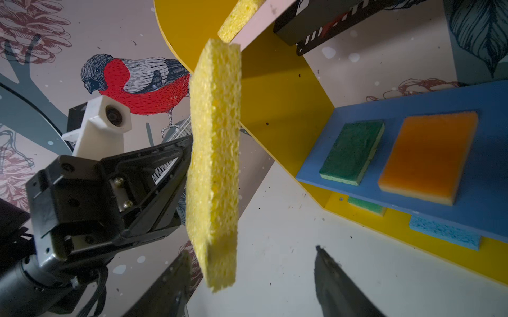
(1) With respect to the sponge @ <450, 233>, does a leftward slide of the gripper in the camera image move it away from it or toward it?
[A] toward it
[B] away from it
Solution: B
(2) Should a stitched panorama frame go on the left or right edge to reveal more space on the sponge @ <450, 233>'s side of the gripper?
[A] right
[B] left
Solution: A
